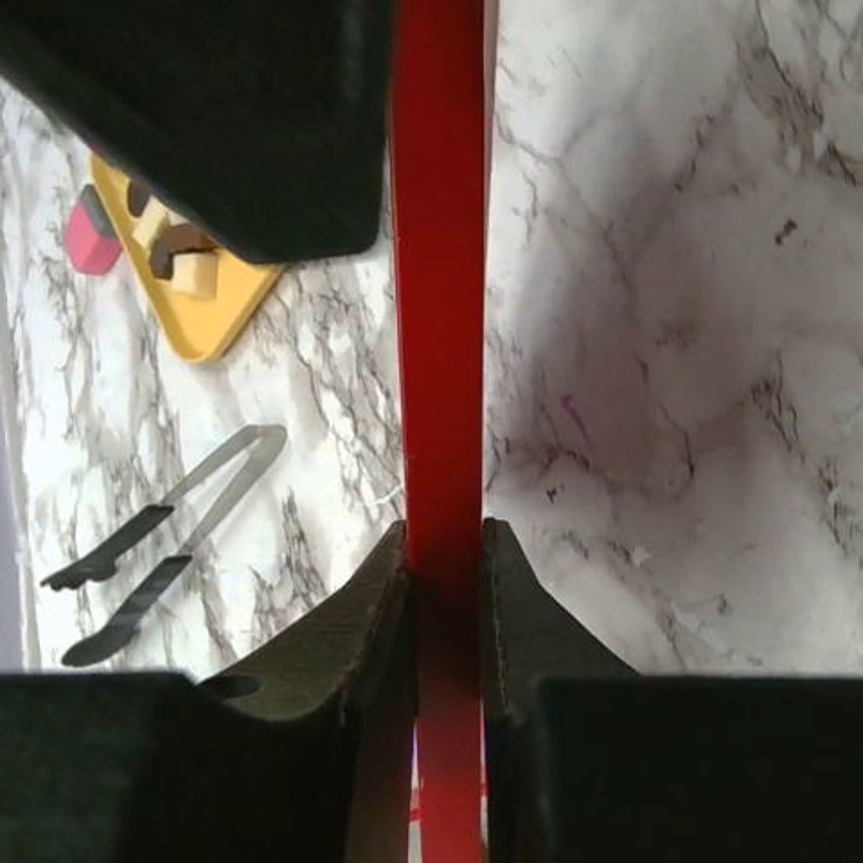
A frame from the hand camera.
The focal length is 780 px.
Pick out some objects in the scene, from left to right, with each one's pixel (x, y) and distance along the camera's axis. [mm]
- pink block: [92, 247], 529 mm
- yellow tray: [198, 331], 477 mm

